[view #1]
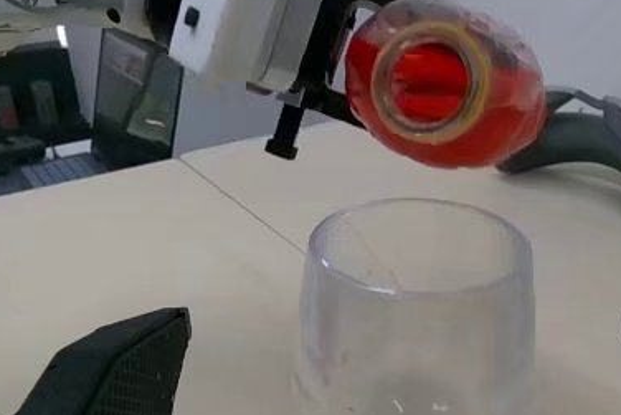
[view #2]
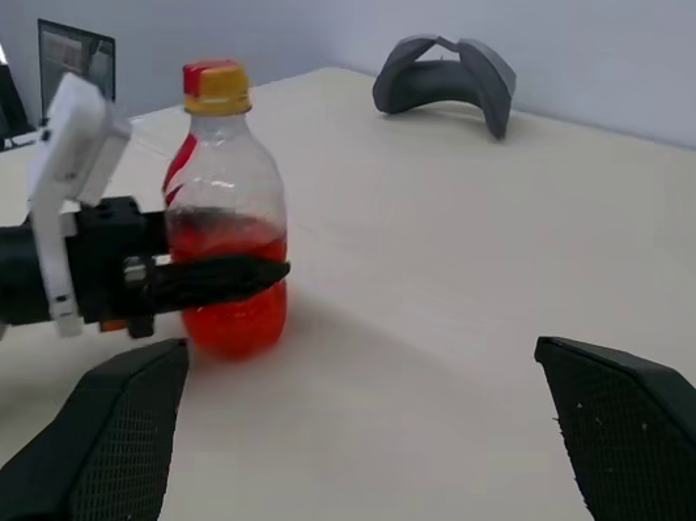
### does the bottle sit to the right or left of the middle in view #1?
Right.

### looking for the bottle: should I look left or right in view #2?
Left.

